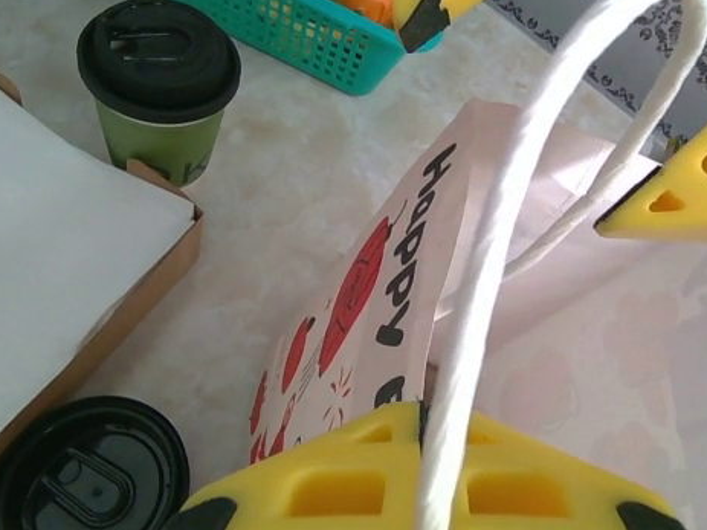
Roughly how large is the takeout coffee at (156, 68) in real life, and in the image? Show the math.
True span ≈ 11.2 cm
Edge pixels: (123, 169), (179, 2)
Span in pixels = √((179 - 123)² + (169 - 2)²) = 176 px
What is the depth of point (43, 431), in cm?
29.7
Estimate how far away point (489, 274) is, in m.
0.07
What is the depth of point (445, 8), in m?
0.15
